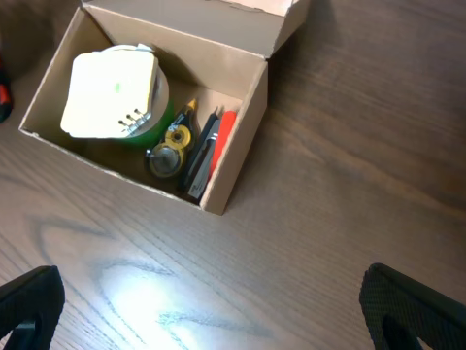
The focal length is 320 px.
Query: Find the gripper displacement, left-right and up-down in the camera view, that aligns it with the box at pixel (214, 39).
[A] right: 0.002 m, down: 0.064 m
[B] right: 0.002 m, up: 0.064 m
Result: [B]
Query: What distance is the box from the camera at?
[A] 0.190 m
[B] 0.267 m
[C] 0.135 m
[D] 0.375 m
Result: [B]
